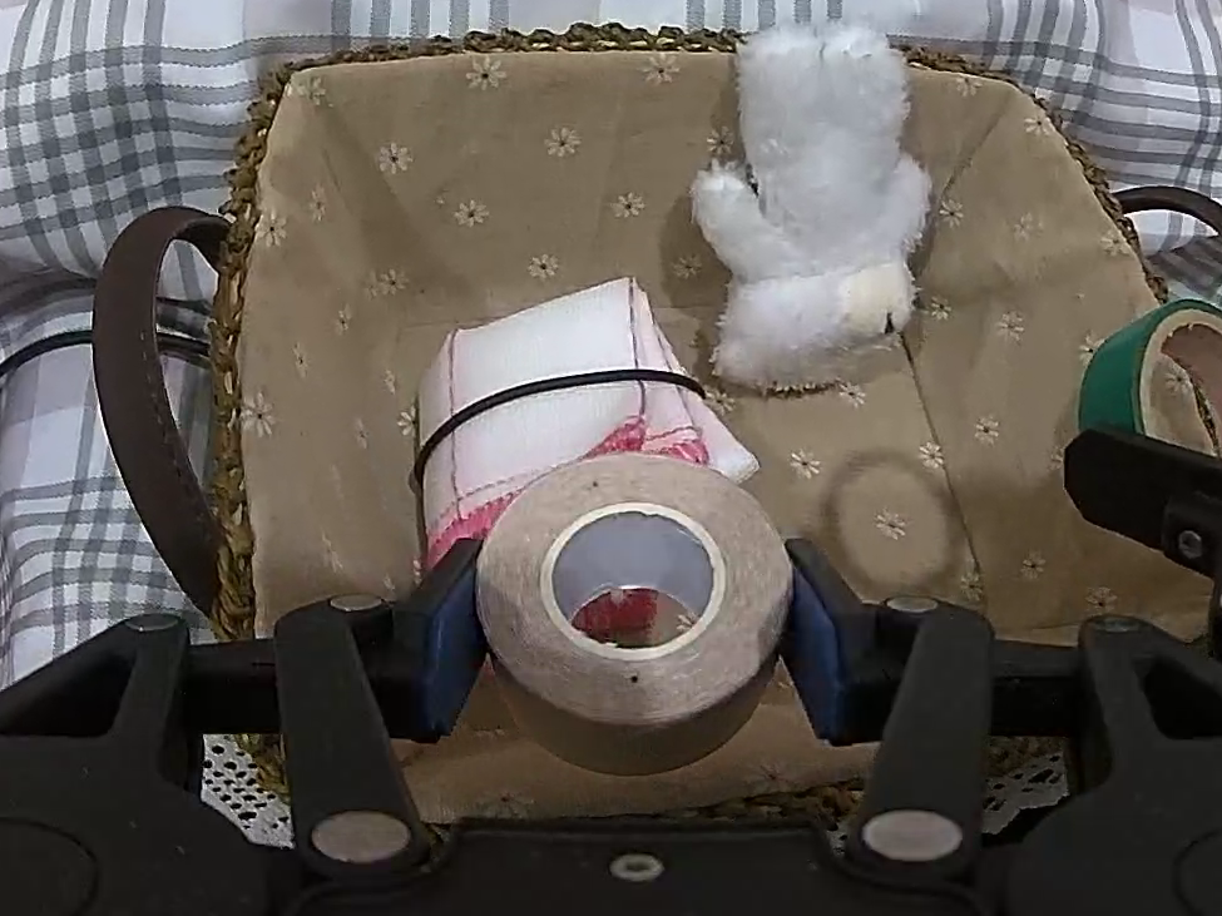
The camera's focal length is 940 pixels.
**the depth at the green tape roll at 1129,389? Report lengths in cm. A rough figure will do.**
16 cm from the camera.

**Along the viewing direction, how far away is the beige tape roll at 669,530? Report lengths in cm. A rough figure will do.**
Roughly 14 cm from the viewpoint.

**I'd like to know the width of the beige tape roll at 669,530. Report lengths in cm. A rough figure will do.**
Something like 4 cm.

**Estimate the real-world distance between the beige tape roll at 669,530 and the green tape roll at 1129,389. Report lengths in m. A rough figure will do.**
About 0.09 m apart.

